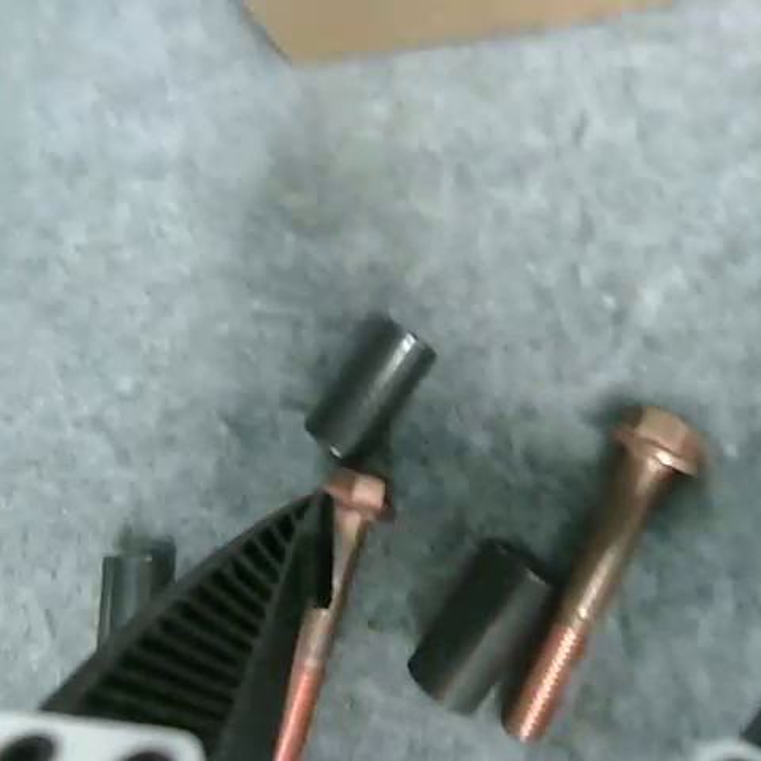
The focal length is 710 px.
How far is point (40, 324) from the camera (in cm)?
23.0
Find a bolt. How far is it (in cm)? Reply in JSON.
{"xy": [604, 558], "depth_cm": 14.5}
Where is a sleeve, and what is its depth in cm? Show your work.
Pixel: (479, 644)
Edge pixels: (442, 599), (520, 648)
Size in the image = sqrt((520 - 442)^2 + (648 - 599)^2) = 92 px
Real size: about 1.9 cm
Depth = focal length * real size / size in the image = 710 * 1.9 / 92 = 14.7 cm
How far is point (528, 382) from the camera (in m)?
0.166
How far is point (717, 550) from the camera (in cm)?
14.3
